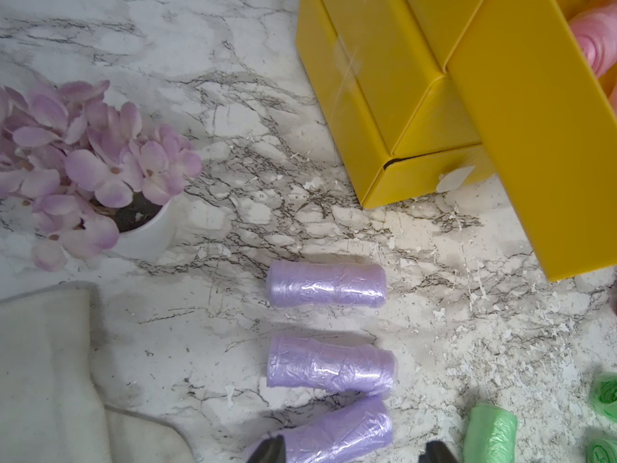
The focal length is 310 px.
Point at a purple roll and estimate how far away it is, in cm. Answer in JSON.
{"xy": [300, 282], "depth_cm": 24.7}
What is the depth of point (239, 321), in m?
0.25
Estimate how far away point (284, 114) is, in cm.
32.8
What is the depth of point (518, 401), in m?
0.30
